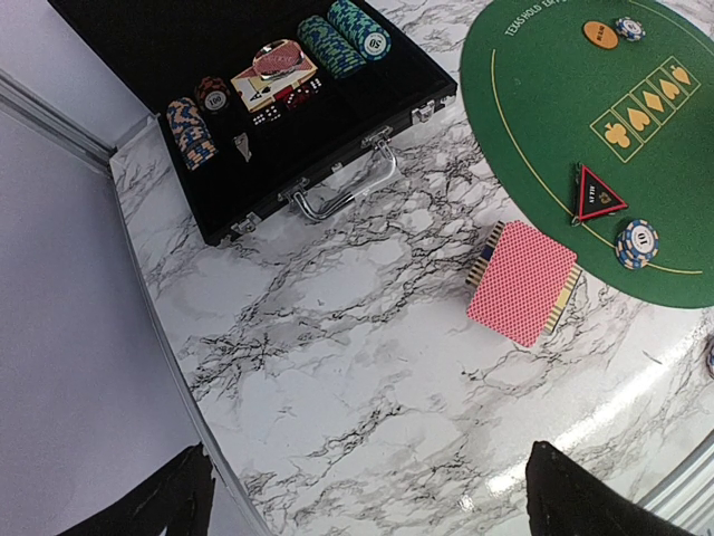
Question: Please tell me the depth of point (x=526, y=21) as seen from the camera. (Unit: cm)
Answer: 37.5cm.

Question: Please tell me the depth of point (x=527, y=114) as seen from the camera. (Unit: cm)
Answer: 35.1cm.

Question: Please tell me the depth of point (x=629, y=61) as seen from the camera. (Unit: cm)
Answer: 34.2cm.

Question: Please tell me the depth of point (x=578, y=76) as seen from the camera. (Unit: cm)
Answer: 34.9cm.

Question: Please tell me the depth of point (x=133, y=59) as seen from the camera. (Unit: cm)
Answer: 31.0cm.

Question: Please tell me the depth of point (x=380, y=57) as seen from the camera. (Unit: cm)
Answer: 37.9cm.

